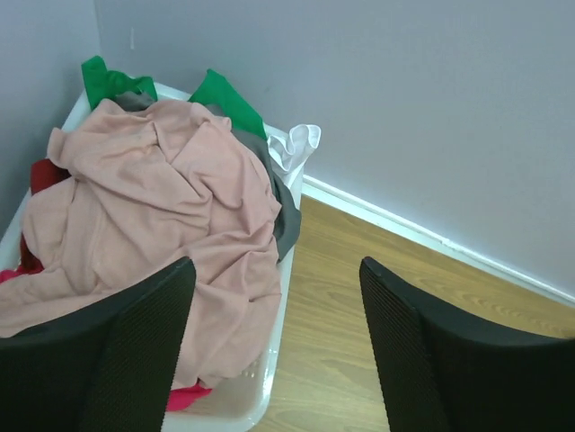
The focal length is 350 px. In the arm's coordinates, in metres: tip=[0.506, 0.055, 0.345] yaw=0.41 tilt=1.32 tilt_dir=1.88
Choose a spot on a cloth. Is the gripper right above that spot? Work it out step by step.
Cloth: at (164, 188)
Where the gripper would land: (212, 317)
Error right in the image ≈ -0.049 m
Error up in the image ≈ 0.103 m
Image right, in the arm's axes = (cos(yaw), sin(yaw)) = (cos(0.41), sin(0.41)) = (0.917, 0.399)
Image up, in the arm's axes = (-sin(yaw), cos(yaw)) = (-0.399, 0.917)
Move = error right × image right + error up × image up = -0.049 × (0.917, 0.399) + 0.103 × (-0.399, 0.917) = (-0.086, 0.075) m
Target = tip + move = (0.506, 0.055) + (-0.086, 0.075) = (0.420, 0.130) m
Distance to move = √((-0.086)² + 0.075²) = 0.114 m
Lined up (within 0.02 m)? 0.114 ≥ 0.02, so no
